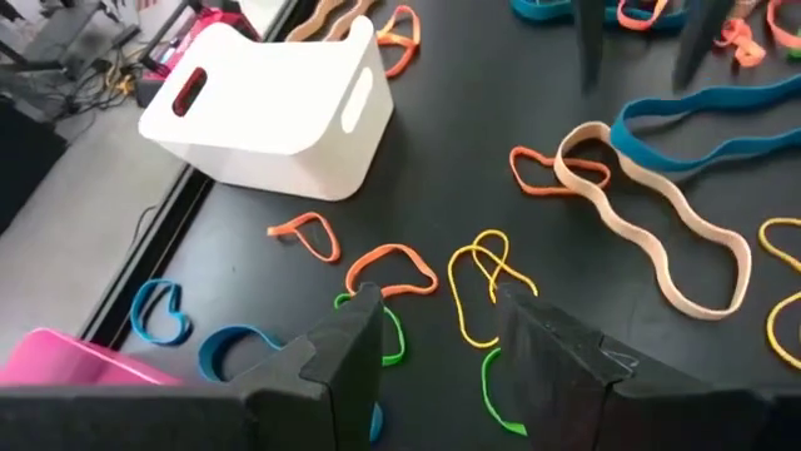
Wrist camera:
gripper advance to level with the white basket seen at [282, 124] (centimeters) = 32
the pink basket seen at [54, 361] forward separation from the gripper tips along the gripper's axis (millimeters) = 154
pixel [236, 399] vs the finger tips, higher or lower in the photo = lower
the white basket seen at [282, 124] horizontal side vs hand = left
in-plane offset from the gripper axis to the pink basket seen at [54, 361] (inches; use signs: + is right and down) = -11, 6
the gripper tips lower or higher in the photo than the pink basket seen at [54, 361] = higher
